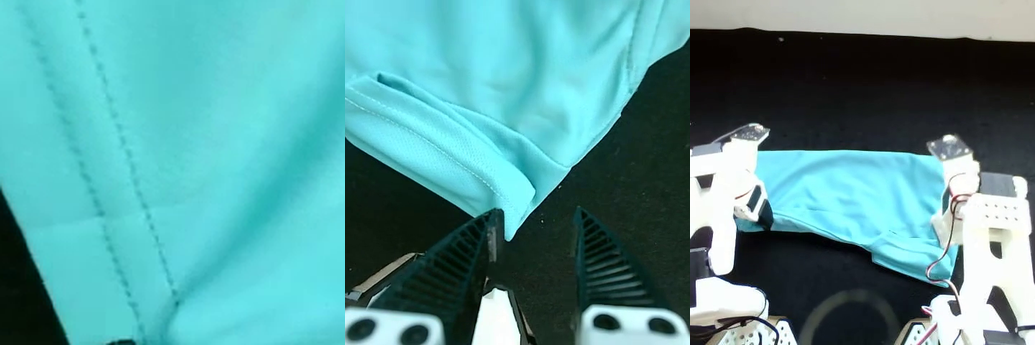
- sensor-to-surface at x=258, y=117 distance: 12.0 cm.
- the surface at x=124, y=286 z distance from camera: 12.6 cm.
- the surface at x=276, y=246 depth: 12.5 cm.
